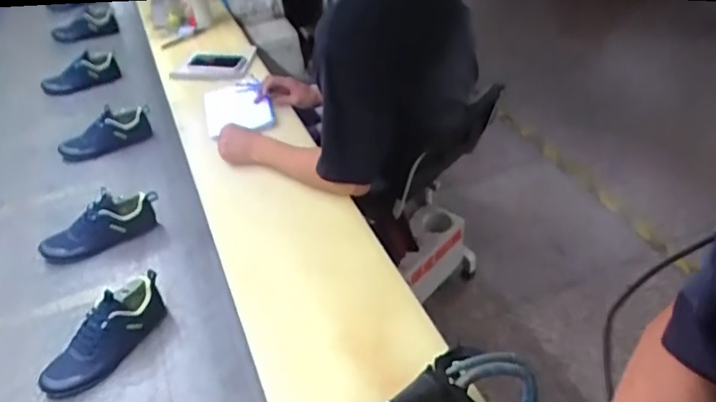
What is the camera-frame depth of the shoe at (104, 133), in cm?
146.1
